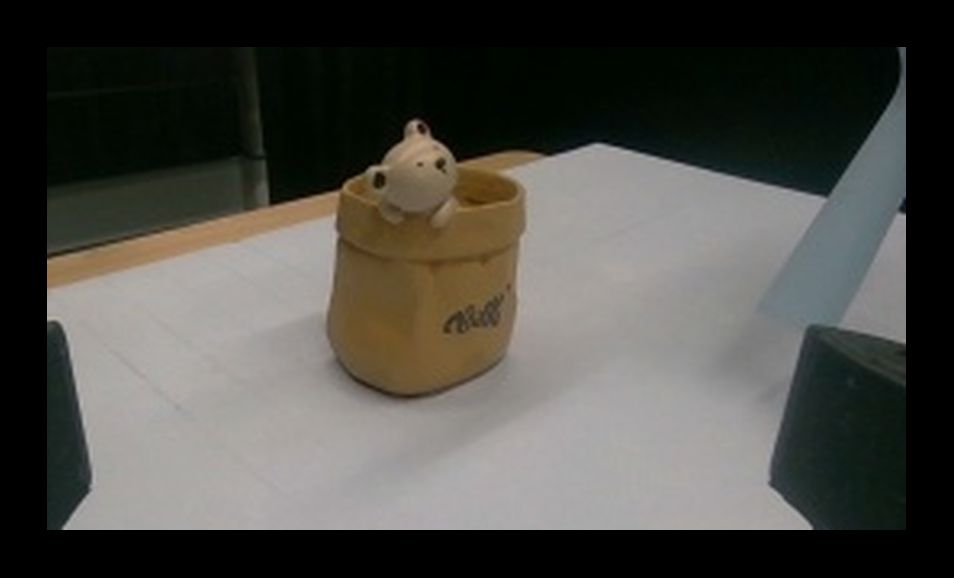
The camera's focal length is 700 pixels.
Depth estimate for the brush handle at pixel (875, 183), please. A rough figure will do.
265 millimetres
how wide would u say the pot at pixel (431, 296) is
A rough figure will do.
72 millimetres
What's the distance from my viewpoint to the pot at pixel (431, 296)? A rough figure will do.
268 millimetres
